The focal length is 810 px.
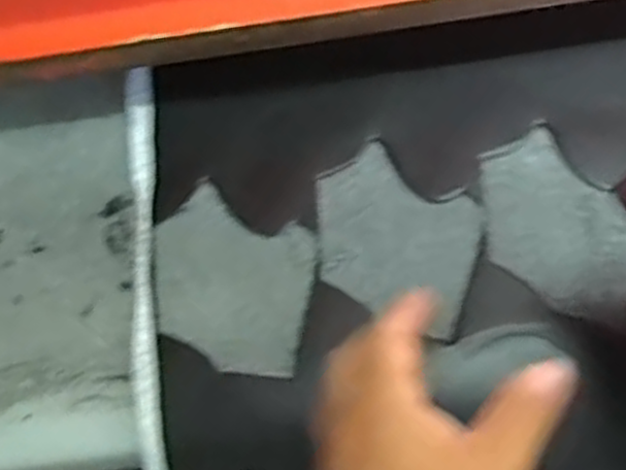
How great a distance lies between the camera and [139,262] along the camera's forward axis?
50.7cm

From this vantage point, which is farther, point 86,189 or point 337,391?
point 86,189

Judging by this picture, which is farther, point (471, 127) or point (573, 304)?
point (471, 127)

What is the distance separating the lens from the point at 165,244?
1.681ft

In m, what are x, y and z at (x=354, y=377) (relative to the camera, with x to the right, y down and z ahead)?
(0.017, 0.060, 0.337)

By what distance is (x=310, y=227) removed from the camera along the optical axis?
512 mm

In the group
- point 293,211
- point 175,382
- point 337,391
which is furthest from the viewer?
point 293,211

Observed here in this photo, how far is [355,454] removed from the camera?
1.015 ft

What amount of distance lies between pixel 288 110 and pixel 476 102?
5.04 inches

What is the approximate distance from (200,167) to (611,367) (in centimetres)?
28.1

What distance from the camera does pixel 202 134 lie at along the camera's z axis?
543 millimetres

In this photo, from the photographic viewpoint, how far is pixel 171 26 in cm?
52.1

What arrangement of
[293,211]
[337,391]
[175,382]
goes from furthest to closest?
[293,211]
[175,382]
[337,391]

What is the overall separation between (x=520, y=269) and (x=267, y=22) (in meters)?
0.222

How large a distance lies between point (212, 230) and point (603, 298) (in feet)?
0.786

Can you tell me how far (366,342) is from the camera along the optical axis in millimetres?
347

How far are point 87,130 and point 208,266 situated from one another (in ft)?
0.478

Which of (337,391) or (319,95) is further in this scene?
(319,95)

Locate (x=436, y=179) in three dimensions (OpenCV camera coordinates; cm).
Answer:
(7.9, -3.5, 52.0)

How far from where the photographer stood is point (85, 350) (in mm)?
478

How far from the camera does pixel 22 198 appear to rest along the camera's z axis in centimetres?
53.9

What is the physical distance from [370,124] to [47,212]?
0.222m

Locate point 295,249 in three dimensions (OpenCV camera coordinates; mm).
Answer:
(-11, 9, 504)
